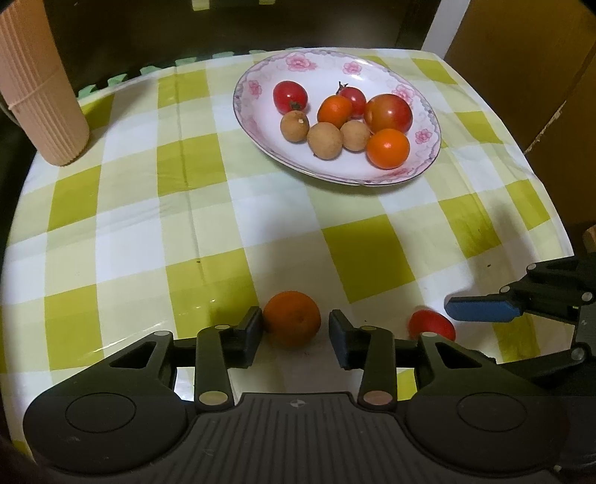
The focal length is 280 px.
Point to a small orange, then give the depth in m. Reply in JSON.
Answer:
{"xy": [291, 323], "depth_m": 0.143}

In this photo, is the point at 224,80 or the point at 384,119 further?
the point at 224,80

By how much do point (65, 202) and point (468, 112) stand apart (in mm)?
457

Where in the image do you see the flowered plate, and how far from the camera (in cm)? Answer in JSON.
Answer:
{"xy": [324, 75], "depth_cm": 25.0}

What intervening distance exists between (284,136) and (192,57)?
19.7cm

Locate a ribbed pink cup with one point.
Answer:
(37, 93)

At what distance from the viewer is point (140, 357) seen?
0.262ft

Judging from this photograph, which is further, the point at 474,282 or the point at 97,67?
the point at 97,67

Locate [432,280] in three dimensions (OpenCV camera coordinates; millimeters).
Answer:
(101, 22, 192)

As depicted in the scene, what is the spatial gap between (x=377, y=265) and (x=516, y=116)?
29.20 inches

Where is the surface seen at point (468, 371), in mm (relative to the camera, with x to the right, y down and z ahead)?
(48, 34, 63)

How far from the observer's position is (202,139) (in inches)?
8.52

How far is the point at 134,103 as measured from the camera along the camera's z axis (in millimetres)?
226

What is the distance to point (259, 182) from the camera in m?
0.206

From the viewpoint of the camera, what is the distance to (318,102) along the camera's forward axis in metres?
0.239

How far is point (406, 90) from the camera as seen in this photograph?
23.2 centimetres

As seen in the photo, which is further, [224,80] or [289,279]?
[224,80]

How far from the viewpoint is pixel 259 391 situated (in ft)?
0.491

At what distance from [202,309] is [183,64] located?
286 mm

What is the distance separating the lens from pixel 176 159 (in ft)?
0.673

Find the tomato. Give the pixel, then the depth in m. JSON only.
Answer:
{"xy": [432, 324], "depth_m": 0.159}
